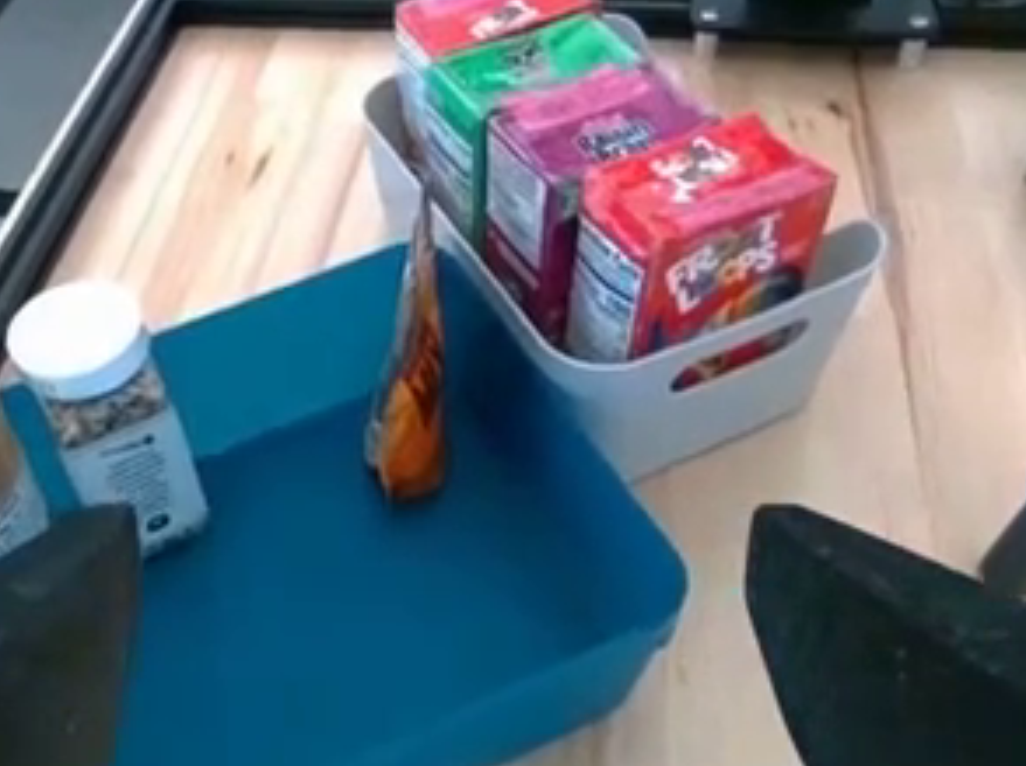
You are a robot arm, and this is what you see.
From the lens, the tray at (x=383, y=641) is about 16 inches away.
The z-distance from the camera to the small jar at (x=78, y=344) is 14 inches.
The real-world distance between the tray at (x=383, y=641) and the small jar at (x=78, y=344) is approximately 6 inches.
